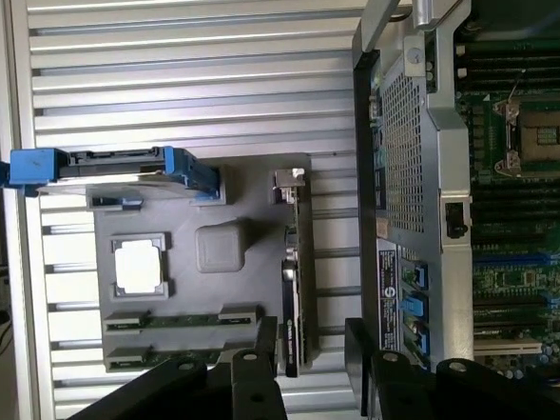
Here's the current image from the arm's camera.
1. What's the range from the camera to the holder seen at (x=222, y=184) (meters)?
0.332 meters
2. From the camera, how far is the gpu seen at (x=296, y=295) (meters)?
0.296 meters
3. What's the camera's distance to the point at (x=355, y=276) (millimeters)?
376 millimeters
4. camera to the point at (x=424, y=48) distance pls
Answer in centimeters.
21.7 centimeters
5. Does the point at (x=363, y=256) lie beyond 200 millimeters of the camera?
Yes
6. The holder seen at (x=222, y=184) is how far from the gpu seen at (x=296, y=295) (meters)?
0.116 meters
